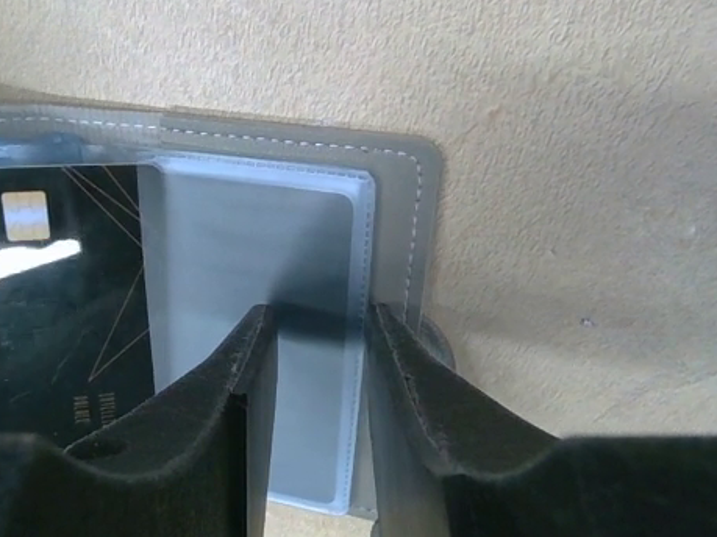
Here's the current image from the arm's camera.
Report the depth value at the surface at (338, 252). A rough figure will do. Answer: ~15 centimetres.
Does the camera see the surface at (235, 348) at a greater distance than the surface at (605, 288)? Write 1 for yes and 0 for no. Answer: 0
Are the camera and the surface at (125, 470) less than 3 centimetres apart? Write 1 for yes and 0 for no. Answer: 0
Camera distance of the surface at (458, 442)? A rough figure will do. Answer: ~8 centimetres.
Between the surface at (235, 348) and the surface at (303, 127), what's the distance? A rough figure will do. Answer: ~5 centimetres.
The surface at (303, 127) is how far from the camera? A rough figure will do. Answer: ~14 centimetres.
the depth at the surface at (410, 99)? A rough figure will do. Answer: ~13 centimetres.
